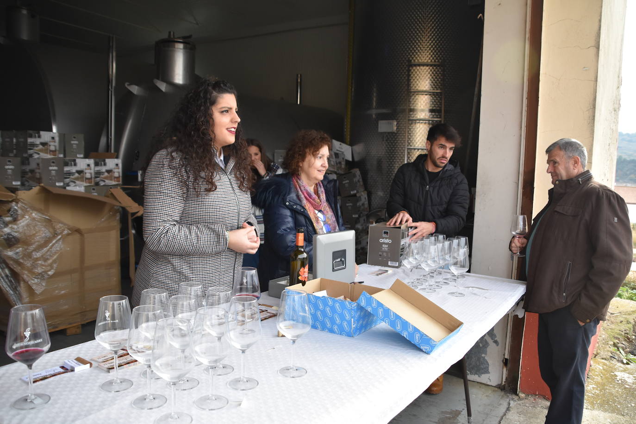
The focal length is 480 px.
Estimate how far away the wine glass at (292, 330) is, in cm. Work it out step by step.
Edge pixels: (294, 289), (294, 378)
True span ≈ 23.6 cm
Apparent span = 378 - 289 = 89 px
Depth = focal length · true span / apparent span = 480 · 23.6 / 89 = 127.3 cm
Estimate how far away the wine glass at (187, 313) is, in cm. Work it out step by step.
Edge pixels: (182, 294), (188, 390)
True span ≈ 25.4 cm
Apparent span = √((188 - 182)² + (390 - 294)²) = 96 px
Depth = focal length · true span / apparent span = 480 · 25.4 / 96 = 127.0 cm
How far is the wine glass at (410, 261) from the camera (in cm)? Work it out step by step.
Edge pixels: (410, 241), (410, 282)
True span ≈ 20.5 cm
Apparent span = 282 - 241 = 41 px
Depth = focal length · true span / apparent span = 480 · 20.5 / 41 = 240.0 cm
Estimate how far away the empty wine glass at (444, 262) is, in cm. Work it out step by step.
Edge pixels: (444, 239), (444, 284)
True span ≈ 22.0 cm
Apparent span = 284 - 239 = 45 px
Depth = focal length · true span / apparent span = 480 · 22.0 / 45 = 234.7 cm
